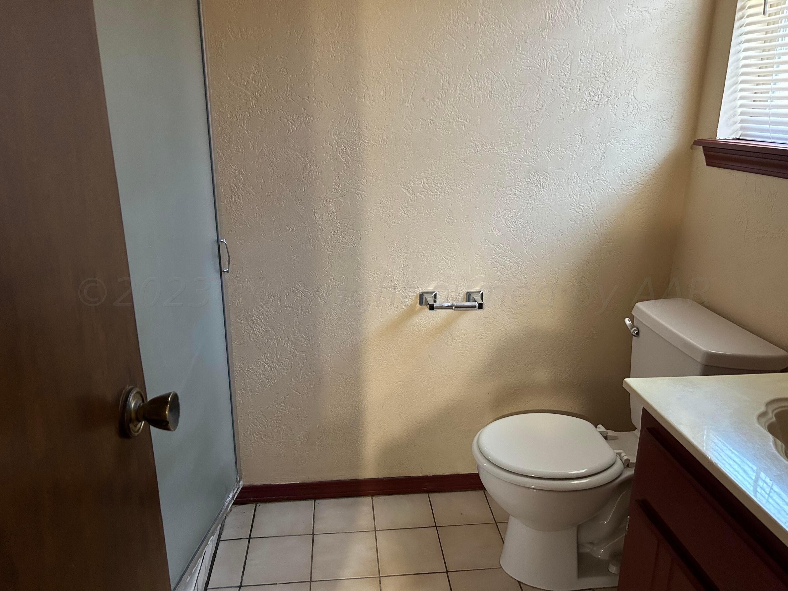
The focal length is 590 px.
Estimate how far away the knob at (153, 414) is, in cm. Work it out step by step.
Opposite edges: (120, 411), (180, 411)
Actual span ≈ 8.1 cm
Apparent span = 180 - 120 = 60 px
Distance = focal length * actual span / apparent span = 590 * 8.1 / 60 = 79.7 cm
